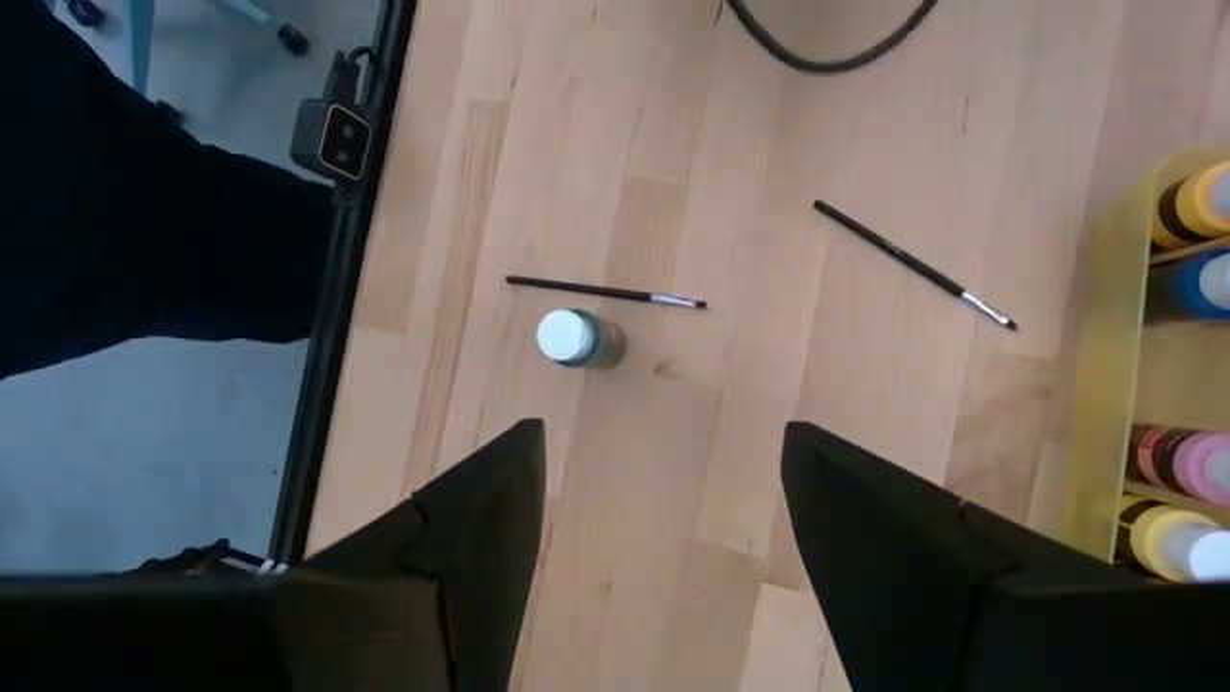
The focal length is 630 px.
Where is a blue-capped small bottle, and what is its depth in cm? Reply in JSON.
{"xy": [583, 343], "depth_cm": 33.0}
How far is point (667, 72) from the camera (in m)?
0.429
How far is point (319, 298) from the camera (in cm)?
47.7
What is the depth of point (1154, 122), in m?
0.362
